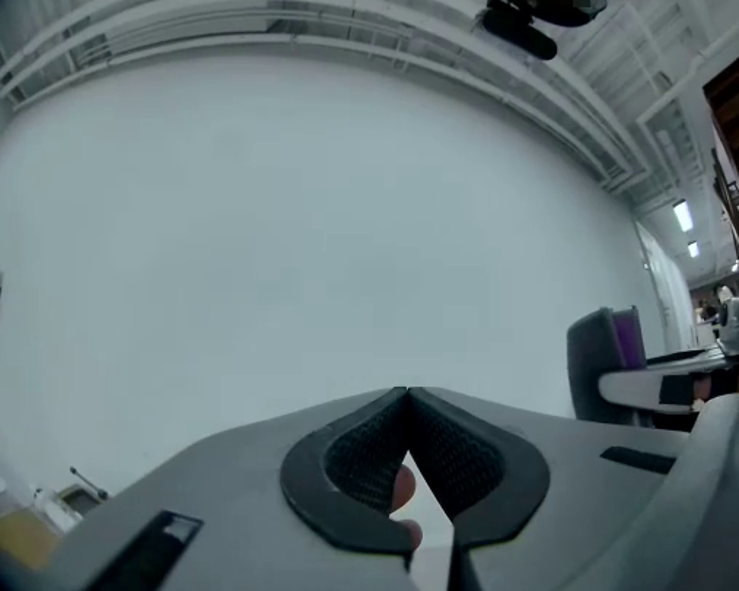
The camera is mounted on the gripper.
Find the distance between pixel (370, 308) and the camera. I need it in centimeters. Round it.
Roughly 55 centimeters.

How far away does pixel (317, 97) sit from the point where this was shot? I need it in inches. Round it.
29 inches.

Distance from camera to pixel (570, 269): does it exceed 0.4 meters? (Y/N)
Y.

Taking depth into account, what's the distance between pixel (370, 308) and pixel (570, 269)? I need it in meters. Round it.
Looks like 1.00 meters.

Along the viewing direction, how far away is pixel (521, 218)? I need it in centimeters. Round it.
80 centimeters from the camera.

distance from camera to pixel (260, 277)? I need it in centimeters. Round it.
Depth: 52 centimeters.

